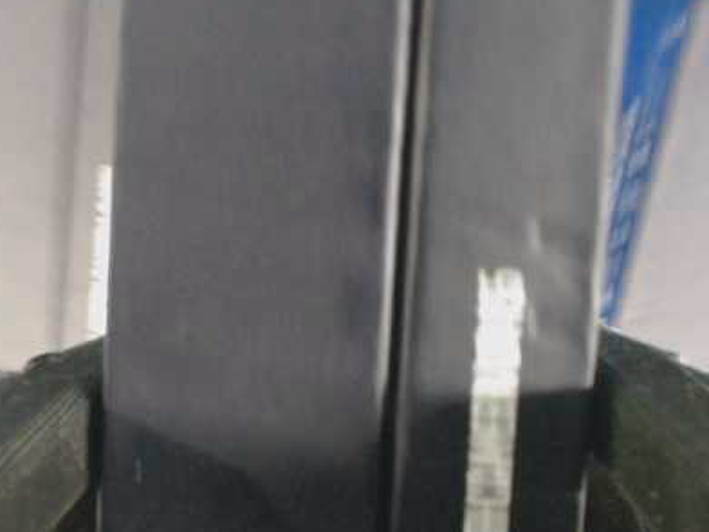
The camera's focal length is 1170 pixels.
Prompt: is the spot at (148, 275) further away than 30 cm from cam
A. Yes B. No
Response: B

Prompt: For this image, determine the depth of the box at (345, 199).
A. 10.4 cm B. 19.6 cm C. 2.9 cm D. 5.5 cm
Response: A

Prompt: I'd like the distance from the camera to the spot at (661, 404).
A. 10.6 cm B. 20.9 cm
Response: A

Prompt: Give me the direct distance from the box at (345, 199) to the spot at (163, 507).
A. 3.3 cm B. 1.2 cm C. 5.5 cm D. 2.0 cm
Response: A

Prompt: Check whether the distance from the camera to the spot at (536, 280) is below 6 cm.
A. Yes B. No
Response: B

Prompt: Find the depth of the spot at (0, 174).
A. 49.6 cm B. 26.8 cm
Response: B

